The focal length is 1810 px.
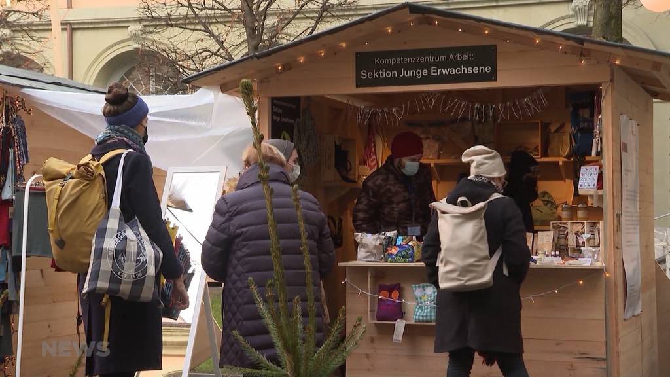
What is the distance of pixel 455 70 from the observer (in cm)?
1313

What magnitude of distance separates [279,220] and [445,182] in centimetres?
1022

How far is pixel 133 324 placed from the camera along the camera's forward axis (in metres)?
8.12

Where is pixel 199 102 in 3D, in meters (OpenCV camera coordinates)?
(-1.14, -0.73, 15.27)

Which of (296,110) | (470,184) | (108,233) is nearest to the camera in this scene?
(108,233)

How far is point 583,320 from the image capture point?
13068 millimetres

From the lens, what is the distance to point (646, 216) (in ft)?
51.2

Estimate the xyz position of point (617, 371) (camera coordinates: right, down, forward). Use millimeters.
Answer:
(1986, 1286, 12707)

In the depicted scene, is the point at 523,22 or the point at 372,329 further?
the point at 523,22

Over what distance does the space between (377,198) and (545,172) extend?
330 centimetres

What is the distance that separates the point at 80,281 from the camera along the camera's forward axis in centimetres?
851

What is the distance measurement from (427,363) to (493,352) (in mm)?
4337

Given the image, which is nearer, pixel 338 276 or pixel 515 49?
pixel 515 49

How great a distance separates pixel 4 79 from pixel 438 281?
15.0 feet

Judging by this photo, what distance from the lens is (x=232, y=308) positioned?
876cm

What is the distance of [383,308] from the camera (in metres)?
13.9

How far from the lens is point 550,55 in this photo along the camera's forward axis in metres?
12.8

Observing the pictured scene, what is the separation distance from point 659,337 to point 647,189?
1431 millimetres

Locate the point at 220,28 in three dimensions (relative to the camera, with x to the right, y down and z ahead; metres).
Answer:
(-2.45, -3.41, 38.47)

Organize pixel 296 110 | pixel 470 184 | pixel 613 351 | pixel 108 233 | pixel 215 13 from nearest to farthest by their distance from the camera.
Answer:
pixel 108 233 → pixel 470 184 → pixel 613 351 → pixel 296 110 → pixel 215 13

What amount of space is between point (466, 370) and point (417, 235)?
18.2ft

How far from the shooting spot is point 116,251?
7.83 m

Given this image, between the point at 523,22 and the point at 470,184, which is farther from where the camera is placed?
the point at 523,22
